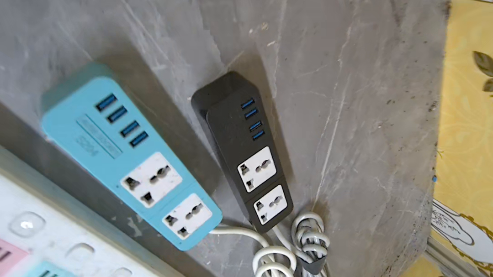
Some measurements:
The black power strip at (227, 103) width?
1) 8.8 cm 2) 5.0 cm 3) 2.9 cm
2)

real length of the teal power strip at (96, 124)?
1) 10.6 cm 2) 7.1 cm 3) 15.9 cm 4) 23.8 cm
3)

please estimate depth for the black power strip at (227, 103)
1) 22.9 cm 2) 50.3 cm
1)

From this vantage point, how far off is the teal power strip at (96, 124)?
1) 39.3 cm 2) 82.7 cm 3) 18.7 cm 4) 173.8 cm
3)

